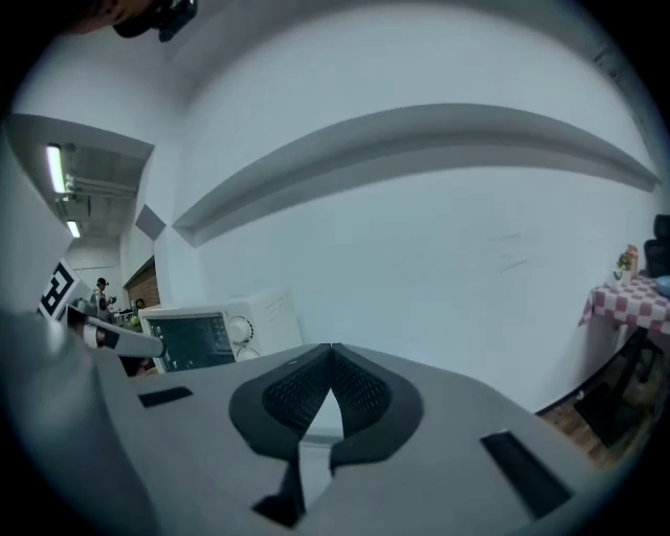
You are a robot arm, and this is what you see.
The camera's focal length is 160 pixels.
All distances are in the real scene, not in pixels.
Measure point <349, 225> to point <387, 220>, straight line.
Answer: Looks like 13.5 centimetres.
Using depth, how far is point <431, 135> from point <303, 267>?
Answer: That's roughly 70.8 centimetres.
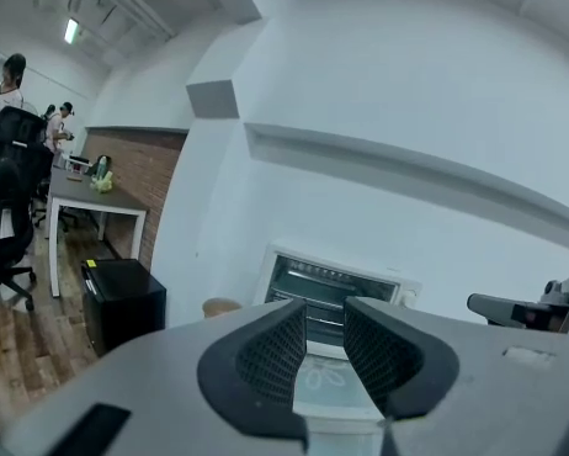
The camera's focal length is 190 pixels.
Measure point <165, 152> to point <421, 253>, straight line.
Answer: Looks like 204.2 centimetres.
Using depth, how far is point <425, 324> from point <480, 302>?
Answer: That's roughly 19.5 centimetres.
